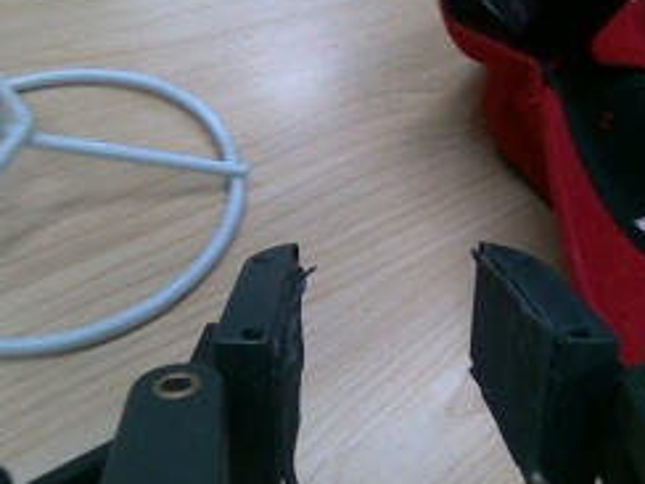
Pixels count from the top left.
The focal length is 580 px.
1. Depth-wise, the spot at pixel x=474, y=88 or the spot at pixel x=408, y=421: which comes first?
The nearer one is the spot at pixel x=408, y=421.
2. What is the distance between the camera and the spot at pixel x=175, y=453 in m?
Looks like 0.058 m.
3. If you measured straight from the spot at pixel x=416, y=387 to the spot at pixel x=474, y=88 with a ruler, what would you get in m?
The distance is about 0.159 m.
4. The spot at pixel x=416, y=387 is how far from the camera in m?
The depth is 0.175 m.
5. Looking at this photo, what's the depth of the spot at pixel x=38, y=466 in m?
Maybe 0.153 m.
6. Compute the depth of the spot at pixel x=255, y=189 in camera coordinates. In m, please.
It's about 0.222 m away.
